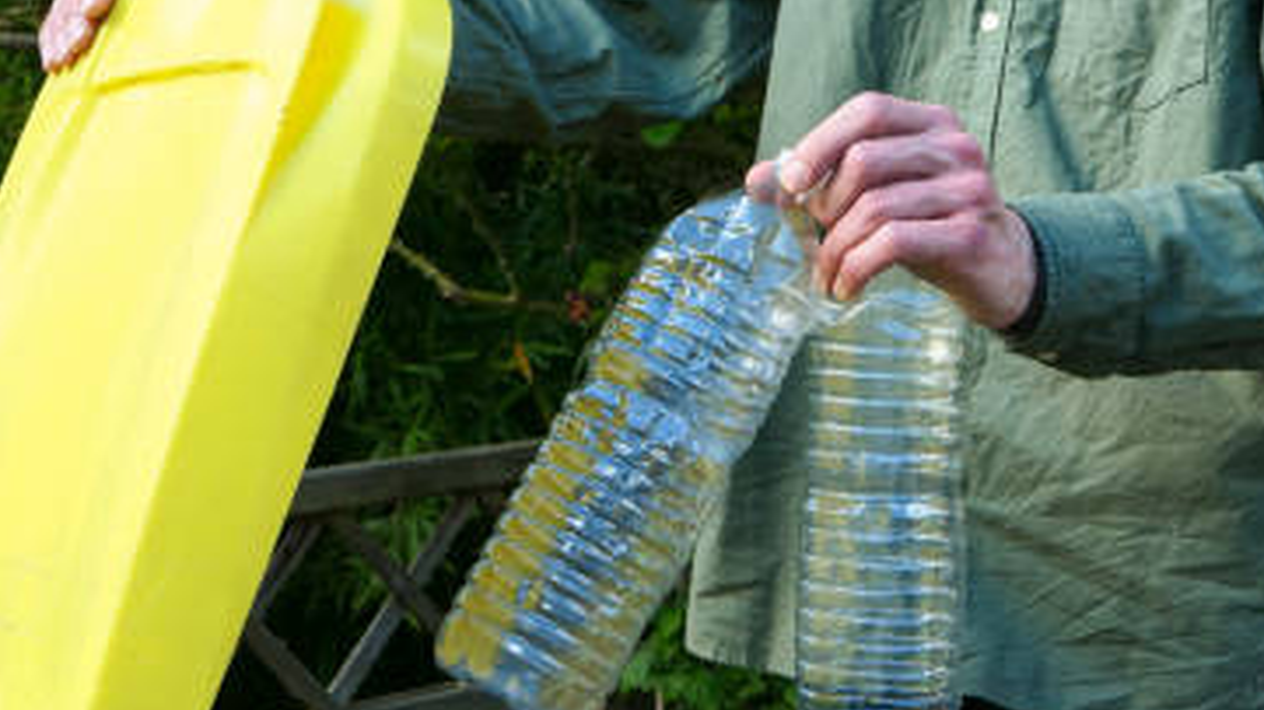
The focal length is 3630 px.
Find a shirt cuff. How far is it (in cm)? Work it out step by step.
Location: (1083, 285)
Endpoints: (1080, 194), (1087, 372)
Apparent span = sqrt((1087 - 1080)^2 + (372 - 194)^2) = 178 px
Real span ≈ 8.0 cm
Depth = focal length * real span / apparent span = 3630 * 8.0 / 178 = 163.1 cm
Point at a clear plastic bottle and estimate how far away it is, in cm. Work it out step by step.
Location: (635, 463)
Endpoints: (509, 701), (775, 211)
Apparent span = sqrt((775 - 509)^2 + (701 - 211)^2) = 558 px
Real span ≈ 31.6 cm
Depth = focal length * real span / apparent span = 3630 * 31.6 / 558 = 205.6 cm
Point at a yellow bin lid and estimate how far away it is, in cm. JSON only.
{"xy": [127, 424], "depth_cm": 158.4}
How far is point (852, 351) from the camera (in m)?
1.966
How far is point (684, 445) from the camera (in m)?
2.025
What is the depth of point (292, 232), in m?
1.557
